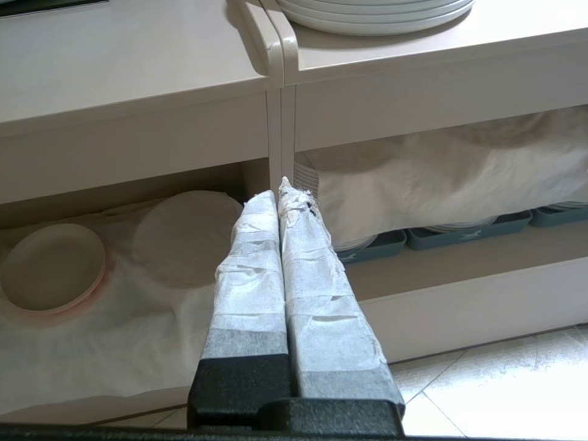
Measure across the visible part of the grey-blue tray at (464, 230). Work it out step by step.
True size: about 25.9 cm
Endpoints: (407, 240), (528, 221)
Size in pixels = sqrt((528 - 407)^2 + (240 - 221)^2) = 122 px
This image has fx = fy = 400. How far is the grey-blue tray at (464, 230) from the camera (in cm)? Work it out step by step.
Depth = focal length * true size / size in pixels = 400 * 25.9 / 122 = 84.9 cm
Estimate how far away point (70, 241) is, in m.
0.792
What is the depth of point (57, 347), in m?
0.699
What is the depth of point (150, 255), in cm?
75.9
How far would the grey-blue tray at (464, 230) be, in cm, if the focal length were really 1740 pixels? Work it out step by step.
Depth = focal length * true size / size in pixels = 1740 * 25.9 / 122 = 369.4 cm
